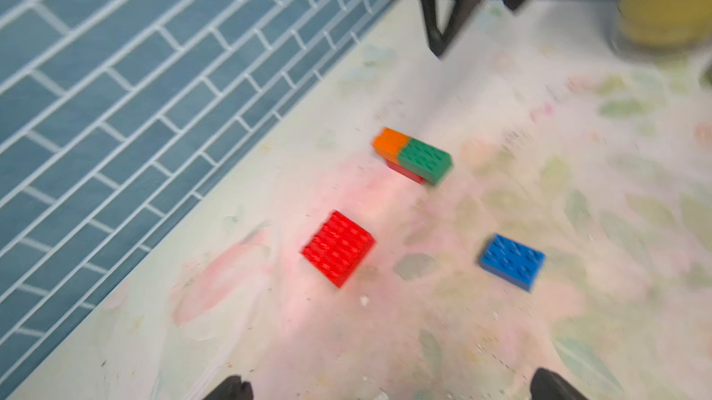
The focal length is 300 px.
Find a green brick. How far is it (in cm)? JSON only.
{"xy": [421, 159], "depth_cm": 34.7}
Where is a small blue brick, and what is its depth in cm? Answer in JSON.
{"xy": [511, 260], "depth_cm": 27.2}
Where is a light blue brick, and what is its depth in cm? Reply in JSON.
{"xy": [95, 46], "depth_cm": 40.0}
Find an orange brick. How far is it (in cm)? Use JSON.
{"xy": [389, 142], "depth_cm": 38.2}
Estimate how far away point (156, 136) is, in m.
0.48
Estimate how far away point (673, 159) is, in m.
0.29
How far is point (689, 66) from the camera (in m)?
0.34
